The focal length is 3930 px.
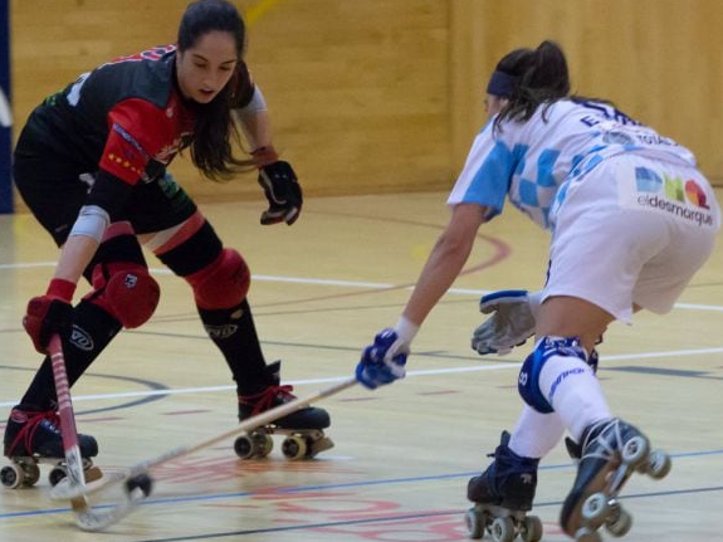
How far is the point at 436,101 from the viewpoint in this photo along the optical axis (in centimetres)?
3023

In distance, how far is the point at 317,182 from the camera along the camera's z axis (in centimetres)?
2912

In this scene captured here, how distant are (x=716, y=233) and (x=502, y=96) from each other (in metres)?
0.65

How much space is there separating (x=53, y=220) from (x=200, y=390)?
9.82 ft

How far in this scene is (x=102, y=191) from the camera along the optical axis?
1079 cm

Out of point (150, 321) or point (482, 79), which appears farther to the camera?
point (482, 79)

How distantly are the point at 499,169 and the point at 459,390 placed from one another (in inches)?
185

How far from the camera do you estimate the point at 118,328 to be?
11.7 meters

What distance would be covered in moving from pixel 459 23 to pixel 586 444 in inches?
848

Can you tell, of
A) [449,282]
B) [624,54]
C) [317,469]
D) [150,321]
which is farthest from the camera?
[624,54]

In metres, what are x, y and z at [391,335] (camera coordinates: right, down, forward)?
(0.08, 0.16, 9.89)

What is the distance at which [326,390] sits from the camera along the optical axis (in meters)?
10.7

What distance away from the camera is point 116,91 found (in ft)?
37.1

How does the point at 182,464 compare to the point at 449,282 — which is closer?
the point at 449,282

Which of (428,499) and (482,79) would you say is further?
(482,79)

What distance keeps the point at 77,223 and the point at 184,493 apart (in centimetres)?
95

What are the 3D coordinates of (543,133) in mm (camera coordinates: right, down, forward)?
(456, -343, 9863)

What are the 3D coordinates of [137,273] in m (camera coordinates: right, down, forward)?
(-0.66, 0.01, 11.61)

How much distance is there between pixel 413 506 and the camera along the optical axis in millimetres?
10700

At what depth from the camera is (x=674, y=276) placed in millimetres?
9932

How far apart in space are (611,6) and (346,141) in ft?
7.56

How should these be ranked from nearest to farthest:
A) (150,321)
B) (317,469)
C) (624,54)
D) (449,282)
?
1. (449,282)
2. (317,469)
3. (150,321)
4. (624,54)

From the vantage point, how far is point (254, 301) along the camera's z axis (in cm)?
1956
